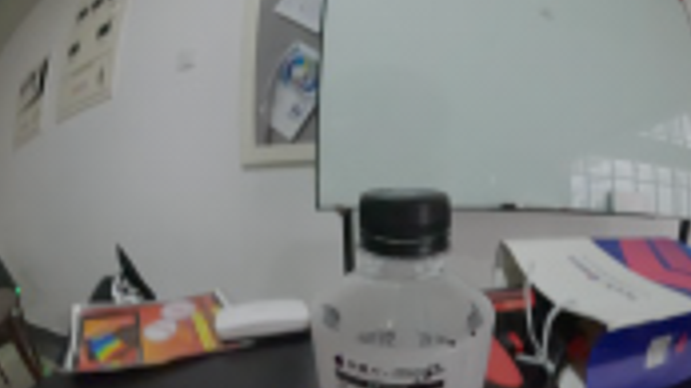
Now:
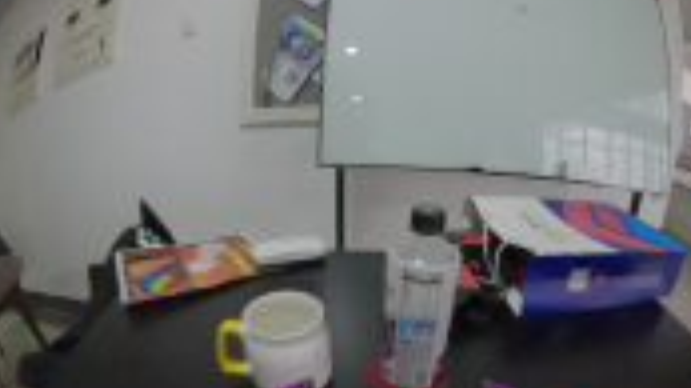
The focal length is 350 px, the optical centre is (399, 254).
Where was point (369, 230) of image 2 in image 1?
hidden
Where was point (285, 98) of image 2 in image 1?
[289, 134]
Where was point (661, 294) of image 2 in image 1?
out of view
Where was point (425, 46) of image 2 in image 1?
[438, 59]
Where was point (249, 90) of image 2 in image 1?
[250, 125]
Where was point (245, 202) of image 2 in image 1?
[249, 251]
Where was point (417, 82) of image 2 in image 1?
[431, 102]
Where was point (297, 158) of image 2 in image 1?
[304, 201]
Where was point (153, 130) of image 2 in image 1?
[152, 170]
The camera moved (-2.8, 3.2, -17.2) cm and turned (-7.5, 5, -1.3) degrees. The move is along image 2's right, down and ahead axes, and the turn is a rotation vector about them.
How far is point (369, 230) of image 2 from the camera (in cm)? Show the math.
Match in image 1: hidden, so can't triangulate
Estimated depth ≈ 141.2 cm
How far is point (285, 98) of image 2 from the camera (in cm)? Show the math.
Match in image 1: (289, 134)
Lens distortion: too large to triangulate
Estimated depth ≈ 115.7 cm
